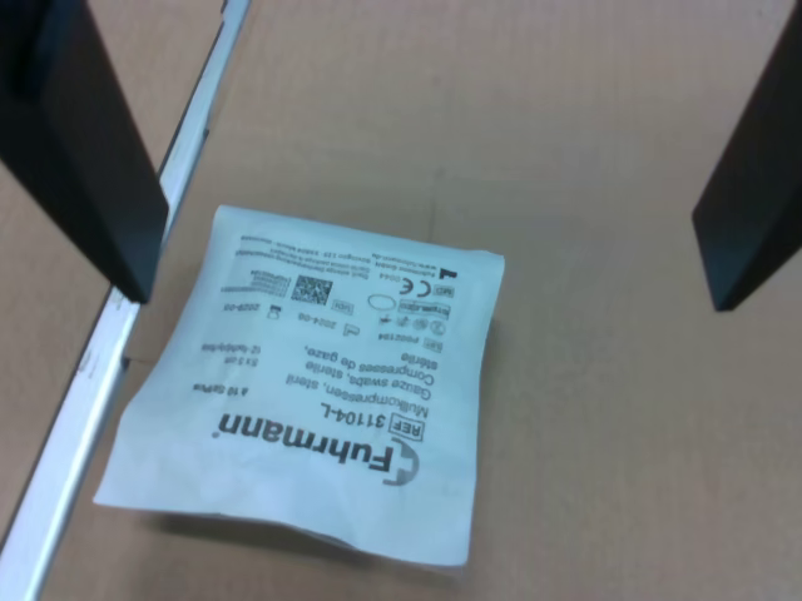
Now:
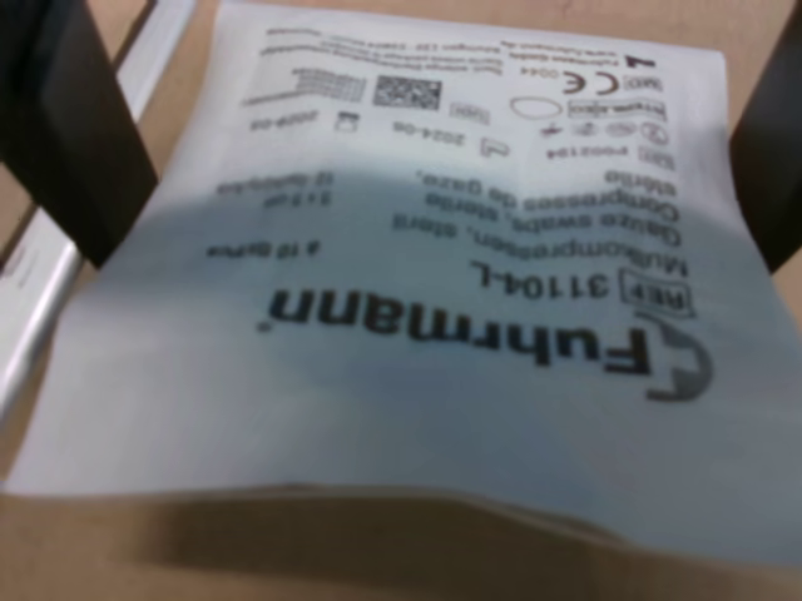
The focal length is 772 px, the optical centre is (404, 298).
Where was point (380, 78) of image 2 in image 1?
[299, 277]
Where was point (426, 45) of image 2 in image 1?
[329, 253]
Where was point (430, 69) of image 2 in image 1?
[328, 271]
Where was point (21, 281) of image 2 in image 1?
[90, 374]
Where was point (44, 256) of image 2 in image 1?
[106, 357]
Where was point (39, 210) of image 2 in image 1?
[99, 324]
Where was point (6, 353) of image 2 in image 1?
[89, 419]
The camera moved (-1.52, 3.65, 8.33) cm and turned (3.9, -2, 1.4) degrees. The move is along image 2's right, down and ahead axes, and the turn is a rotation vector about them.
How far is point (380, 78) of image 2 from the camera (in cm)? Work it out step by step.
Same point in image 1: (299, 277)
Lens distortion: small
With the camera's turn undone = (299, 277) rotated by (-3.9, 2, -1.4) degrees = (326, 332)
Shift in y = 332 − 78 = 254 px
Pixels from centre = 332 − 298 = 34 px
Depth = (focal length × move down − pixels from centre × move ahead) ÷ shift = (772 × 3.65 − 34 × 8.33) ÷ 254 = (2817.8 − 283.22) ÷ 254 = 2534.58 ÷ 254 = 10.0 cm
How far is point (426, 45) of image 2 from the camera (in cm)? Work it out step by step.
Same point in image 1: (329, 253)
Lens distortion: small
With the camera's turn undone = (329, 253) rotated by (-3.9, 2, -1.4) degrees = (356, 307)
Shift in y = 307 − 45 = 262 px
Pixels from centre = 307 − 298 = 9 px
Depth = (focal length × move down − pixels from centre × move ahead) ÷ shift = (772 × 3.65 − 9 × 8.33) ÷ 262 = (2817.8 − 74.97) ÷ 262 = 2742.83 ÷ 262 = 10.5 cm
